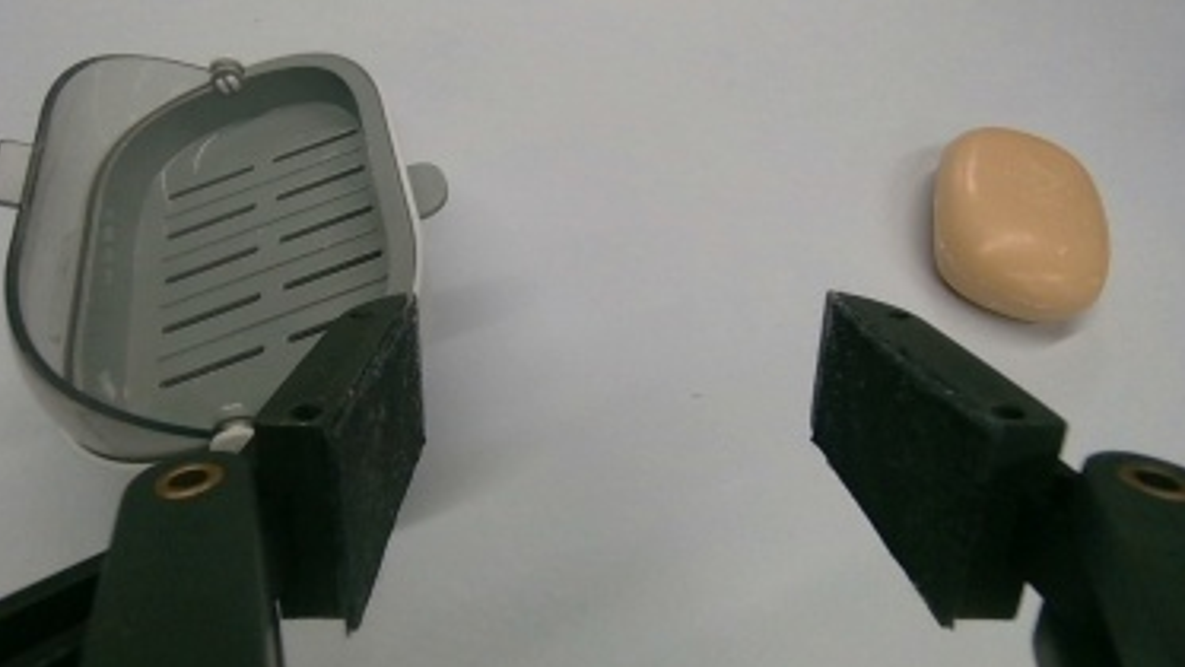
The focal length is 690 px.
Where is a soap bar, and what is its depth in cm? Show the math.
Location: (1021, 223)
Edge pixels: (935, 225), (1107, 225)
Span in pixels = 1107 - 935 = 172 px
Actual span ≈ 5.8 cm
Depth = focal length · actual span / span in pixels = 690 · 5.8 / 172 = 23.3 cm
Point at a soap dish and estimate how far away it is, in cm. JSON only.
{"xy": [214, 255], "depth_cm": 18.2}
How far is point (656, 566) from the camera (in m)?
0.17
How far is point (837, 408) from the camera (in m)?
0.10
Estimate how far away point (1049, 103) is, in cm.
32.3
